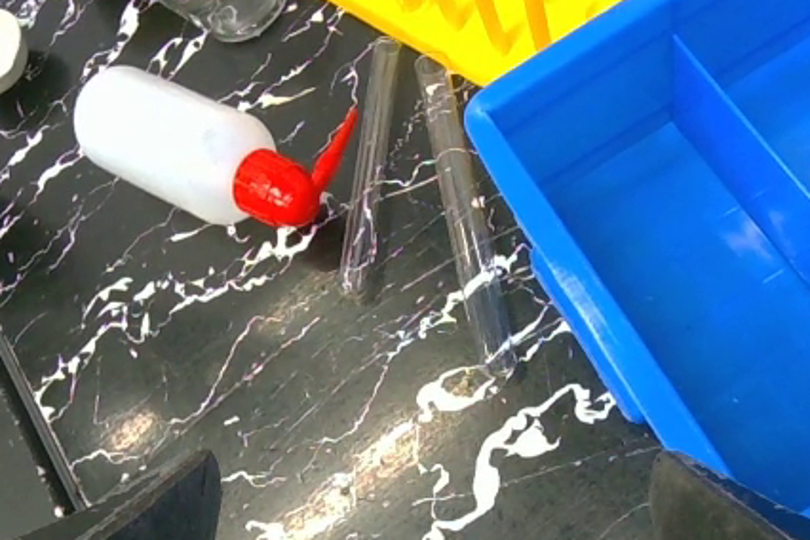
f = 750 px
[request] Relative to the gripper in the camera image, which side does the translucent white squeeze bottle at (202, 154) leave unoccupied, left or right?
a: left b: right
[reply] b
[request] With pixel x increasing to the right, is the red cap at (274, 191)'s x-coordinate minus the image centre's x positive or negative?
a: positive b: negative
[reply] b
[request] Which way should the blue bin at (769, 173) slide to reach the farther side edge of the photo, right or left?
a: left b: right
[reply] a
